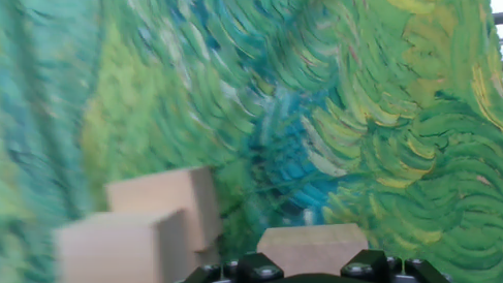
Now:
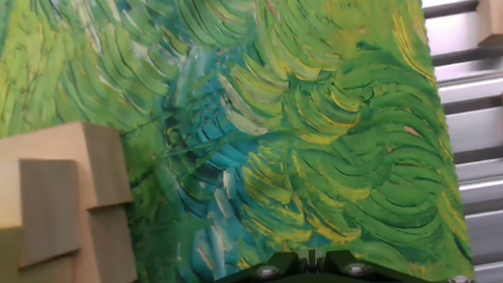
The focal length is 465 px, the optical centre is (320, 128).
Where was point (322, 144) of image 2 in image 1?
[397, 187]
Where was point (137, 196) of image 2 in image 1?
[227, 228]
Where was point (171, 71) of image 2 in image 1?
[258, 111]
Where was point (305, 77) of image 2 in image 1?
[383, 123]
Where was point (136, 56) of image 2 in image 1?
[226, 96]
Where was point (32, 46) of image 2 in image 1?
[124, 79]
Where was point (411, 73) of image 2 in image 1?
[486, 124]
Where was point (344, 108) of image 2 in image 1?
[419, 155]
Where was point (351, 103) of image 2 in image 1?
[427, 150]
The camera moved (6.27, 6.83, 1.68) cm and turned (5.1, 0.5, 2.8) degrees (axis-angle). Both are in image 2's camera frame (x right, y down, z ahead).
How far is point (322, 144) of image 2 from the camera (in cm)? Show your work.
Same point in image 1: (397, 187)
Lens distortion: small
With the camera's turn undone = (397, 187) rotated by (-5.1, -0.5, -2.8) degrees = (398, 226)
Disparity in y = 226 − 144 = 82 px
Pixels from centre = 226 − 128 = 98 px
Depth = (focal length × move down − pixels from centre × move ahead) ÷ disparity = (465 × 6.83 − 98 × 1.68) ÷ 82 = (3175.95 − 164.64) ÷ 82 = 3011.31 ÷ 82 = 36.7 cm
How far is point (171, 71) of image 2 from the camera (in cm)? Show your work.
Same point in image 1: (258, 111)
Lens distortion: small
With the camera's turn undone = (258, 111) rotated by (-5.1, -0.5, -2.8) degrees = (254, 156)
Disparity in y = 156 − 71 = 85 px
Pixels from centre = 156 − 128 = 28 px
Depth = (focal length × move down − pixels from centre × move ahead) ÷ disparity = (465 × 6.83 − 28 × 1.68) ÷ 85 = (3175.95 − 47.04) ÷ 85 = 3128.91 ÷ 85 = 36.8 cm
